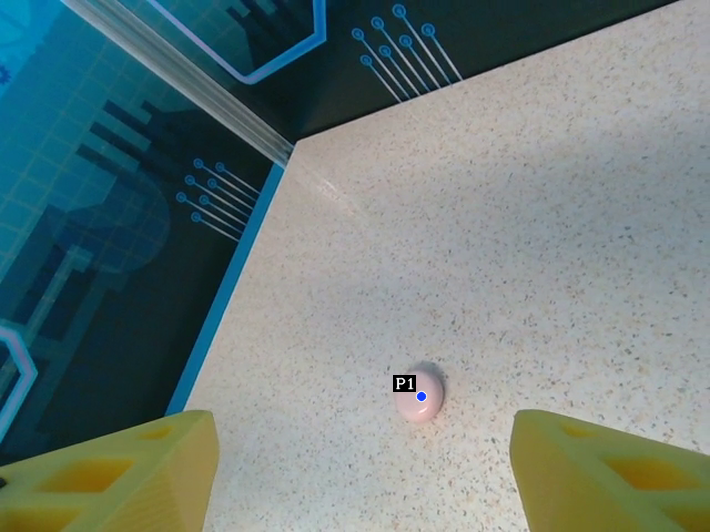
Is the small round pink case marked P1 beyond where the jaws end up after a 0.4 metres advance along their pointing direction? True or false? False
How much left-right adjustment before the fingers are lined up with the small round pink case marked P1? Estimate: 0.056 metres to the right.
